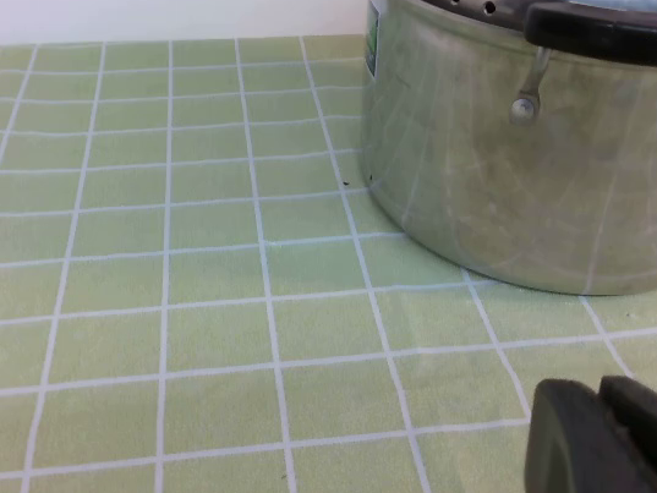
Query: the depth at point 262,356 (millimeters)?
Result: 348 mm.
Query: Tell me the distance between the camera and point 103,442. [millimeters]
Result: 309 mm.
Query: From the camera's viewpoint, is point 482,308 closer in than point 178,448?
Result: No.
